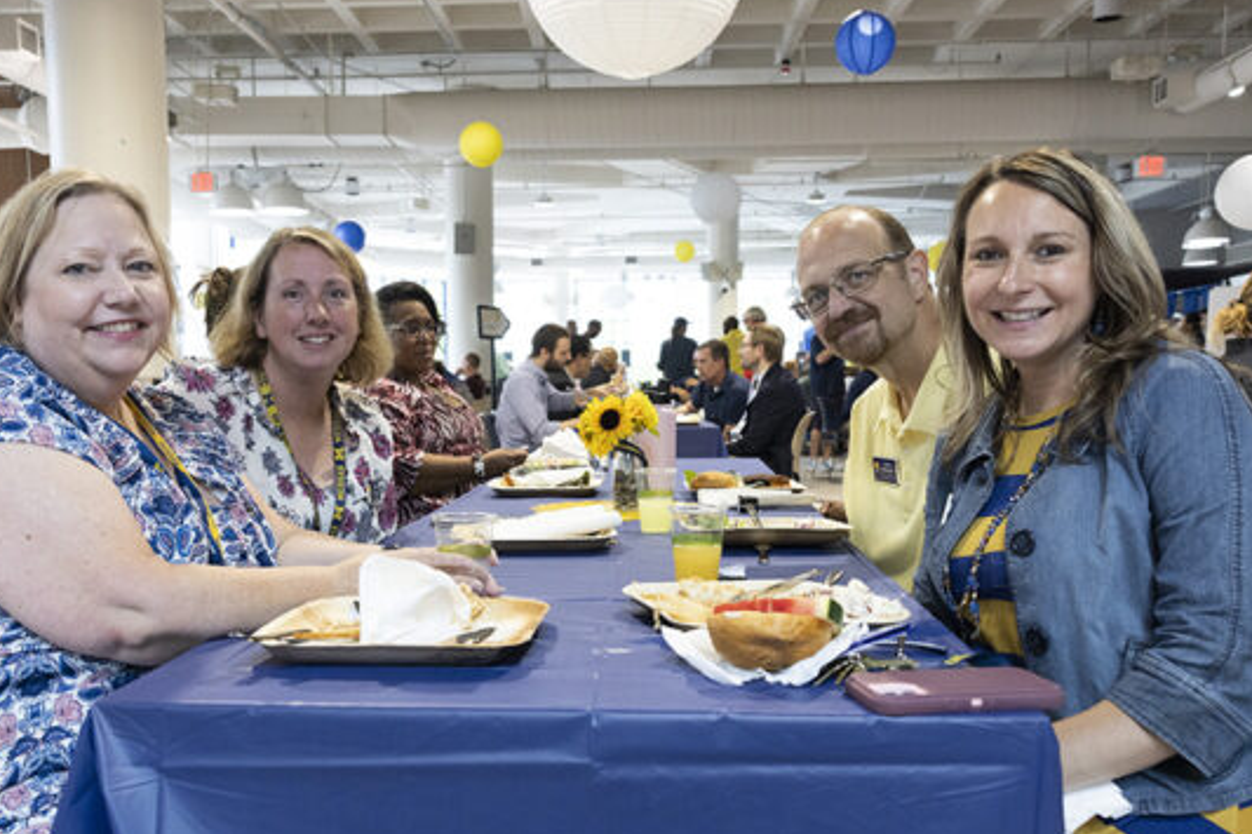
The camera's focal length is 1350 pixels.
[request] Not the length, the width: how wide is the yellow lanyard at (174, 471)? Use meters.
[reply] approx. 0.02 m
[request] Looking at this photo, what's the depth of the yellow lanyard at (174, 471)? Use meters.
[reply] approx. 1.63 m
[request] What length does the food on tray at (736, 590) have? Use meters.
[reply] approx. 0.29 m
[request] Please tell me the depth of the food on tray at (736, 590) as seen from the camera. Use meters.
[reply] approx. 1.48 m
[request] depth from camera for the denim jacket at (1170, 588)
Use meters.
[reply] approx. 1.34 m
